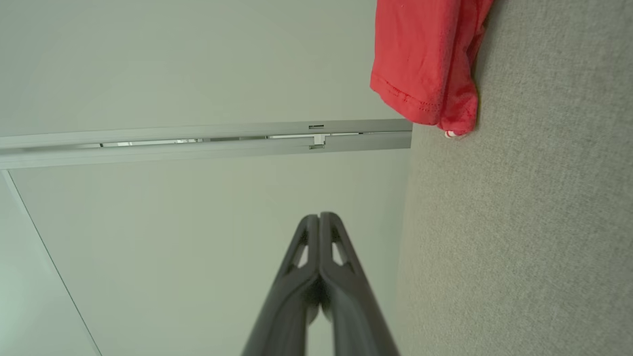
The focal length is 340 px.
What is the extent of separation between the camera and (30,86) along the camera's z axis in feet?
1.854

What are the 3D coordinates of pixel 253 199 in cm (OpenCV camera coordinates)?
(-12.7, 4.4, 68.2)

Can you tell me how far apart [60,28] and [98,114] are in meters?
0.145

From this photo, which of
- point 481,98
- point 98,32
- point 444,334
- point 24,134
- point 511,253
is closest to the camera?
point 511,253

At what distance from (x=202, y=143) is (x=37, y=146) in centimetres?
31.0

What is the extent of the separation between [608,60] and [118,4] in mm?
625

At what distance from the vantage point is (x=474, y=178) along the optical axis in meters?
0.225

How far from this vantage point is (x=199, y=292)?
779mm

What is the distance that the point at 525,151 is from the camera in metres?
0.177

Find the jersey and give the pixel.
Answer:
(425,34)

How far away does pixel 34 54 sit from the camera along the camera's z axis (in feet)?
1.785

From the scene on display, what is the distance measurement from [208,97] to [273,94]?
0.383 feet

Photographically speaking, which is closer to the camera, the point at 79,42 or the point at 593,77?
the point at 593,77

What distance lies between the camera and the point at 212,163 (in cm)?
65.6

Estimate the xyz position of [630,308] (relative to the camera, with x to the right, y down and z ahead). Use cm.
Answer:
(12.3, 5.1, 12.6)

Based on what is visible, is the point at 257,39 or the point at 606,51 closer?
the point at 606,51

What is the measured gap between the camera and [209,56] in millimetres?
573

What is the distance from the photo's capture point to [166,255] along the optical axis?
74.1 centimetres
